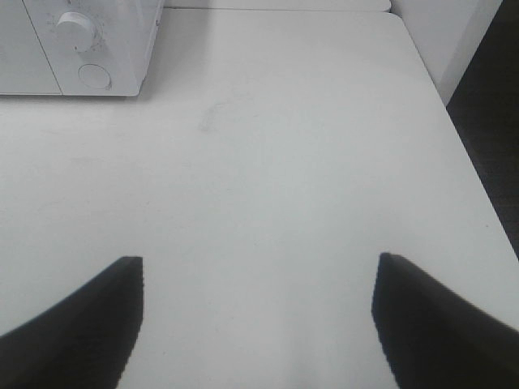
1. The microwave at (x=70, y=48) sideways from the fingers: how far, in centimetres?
left by 18.9 centimetres
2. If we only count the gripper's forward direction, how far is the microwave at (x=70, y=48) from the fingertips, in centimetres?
about 34.9 centimetres
